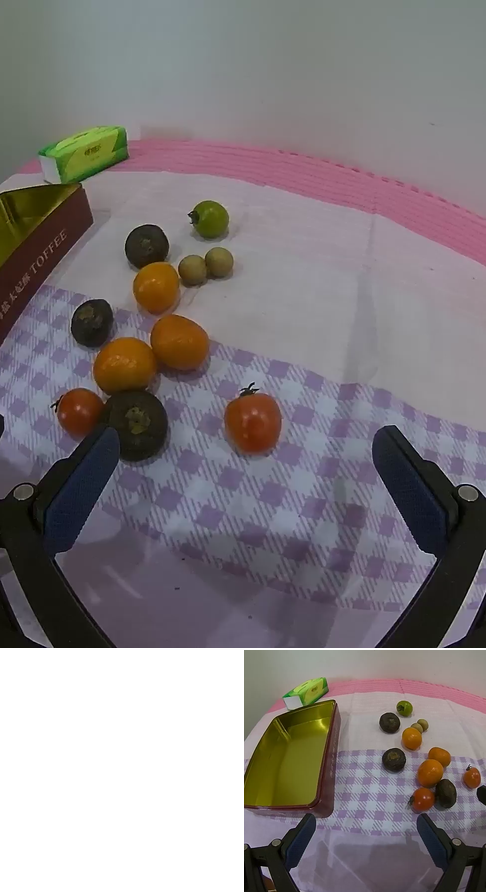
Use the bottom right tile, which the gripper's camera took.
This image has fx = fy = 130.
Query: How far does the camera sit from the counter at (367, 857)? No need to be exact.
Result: 136 millimetres
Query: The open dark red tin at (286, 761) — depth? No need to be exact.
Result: 234 millimetres
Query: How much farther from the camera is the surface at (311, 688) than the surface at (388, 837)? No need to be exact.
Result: 177 millimetres
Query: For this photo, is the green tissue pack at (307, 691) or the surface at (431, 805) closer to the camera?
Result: the surface at (431, 805)
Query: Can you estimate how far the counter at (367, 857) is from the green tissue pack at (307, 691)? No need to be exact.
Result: 429 millimetres
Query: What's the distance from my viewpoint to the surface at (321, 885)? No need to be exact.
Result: 116 millimetres
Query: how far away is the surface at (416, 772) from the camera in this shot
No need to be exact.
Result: 193 millimetres
